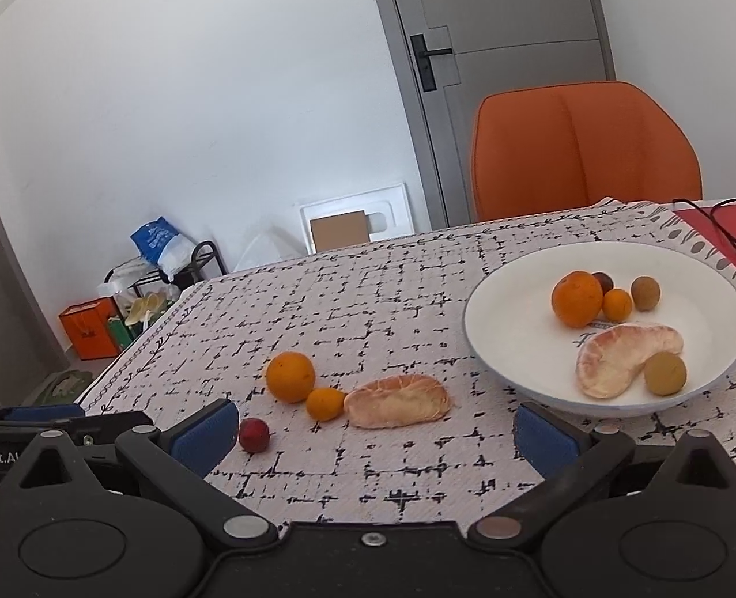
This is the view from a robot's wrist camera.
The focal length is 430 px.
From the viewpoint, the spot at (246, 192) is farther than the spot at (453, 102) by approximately 0.3 m.
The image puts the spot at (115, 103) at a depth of 1.7 m.
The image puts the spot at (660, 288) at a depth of 0.3 m.
